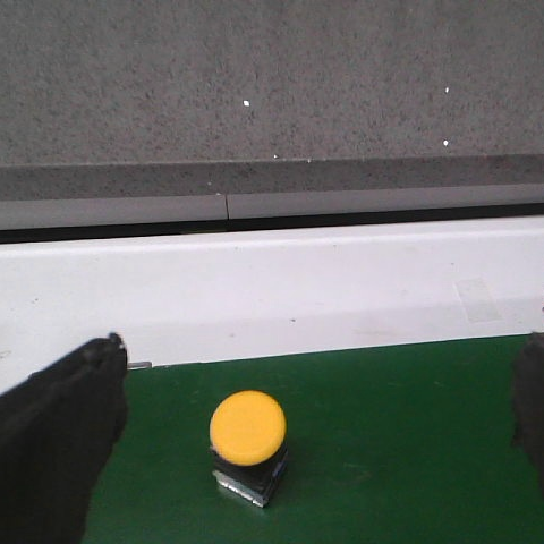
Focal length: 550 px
Q1. Does the large yellow button fit in 2 centimetres of space side to side?
a: No b: Yes
A1. a

Q2. What's the z-distance of the large yellow button from the camera?
a: 26 centimetres b: 16 centimetres c: 10 centimetres
A2. a

